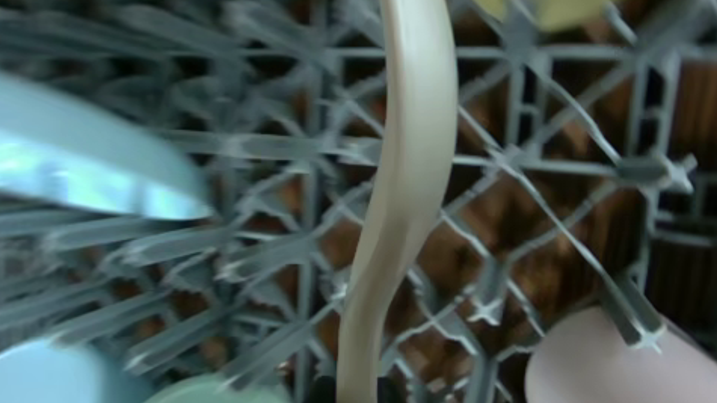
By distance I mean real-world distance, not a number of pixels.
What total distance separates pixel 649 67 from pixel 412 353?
0.18 meters

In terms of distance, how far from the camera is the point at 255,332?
29.6 cm

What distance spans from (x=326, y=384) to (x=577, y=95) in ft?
0.65

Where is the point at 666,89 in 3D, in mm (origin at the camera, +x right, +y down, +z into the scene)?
(136, -49, 218)

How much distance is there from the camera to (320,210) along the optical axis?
0.27 meters

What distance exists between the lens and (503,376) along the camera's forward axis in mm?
249

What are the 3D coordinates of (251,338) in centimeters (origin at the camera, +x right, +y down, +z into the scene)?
(-6.5, 8.4, 29.4)

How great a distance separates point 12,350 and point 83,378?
2.09 inches

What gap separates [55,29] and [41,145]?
0.19m

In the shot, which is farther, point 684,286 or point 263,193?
point 263,193

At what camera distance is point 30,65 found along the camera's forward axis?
1.068 feet

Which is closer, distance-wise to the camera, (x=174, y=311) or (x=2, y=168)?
(x=2, y=168)

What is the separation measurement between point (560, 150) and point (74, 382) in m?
0.28

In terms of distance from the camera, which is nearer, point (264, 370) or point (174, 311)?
point (264, 370)

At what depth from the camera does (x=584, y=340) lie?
198 mm

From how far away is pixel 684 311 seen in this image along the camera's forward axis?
226mm

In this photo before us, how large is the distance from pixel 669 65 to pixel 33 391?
35.0 centimetres

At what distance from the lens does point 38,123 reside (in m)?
0.15

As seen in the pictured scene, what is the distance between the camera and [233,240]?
0.29 metres

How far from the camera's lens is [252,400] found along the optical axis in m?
0.22

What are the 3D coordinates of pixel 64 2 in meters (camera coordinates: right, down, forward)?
(-0.190, -0.128, 0.316)

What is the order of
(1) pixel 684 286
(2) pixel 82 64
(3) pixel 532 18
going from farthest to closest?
(2) pixel 82 64, (1) pixel 684 286, (3) pixel 532 18

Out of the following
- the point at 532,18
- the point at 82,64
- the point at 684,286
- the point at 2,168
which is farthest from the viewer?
the point at 82,64
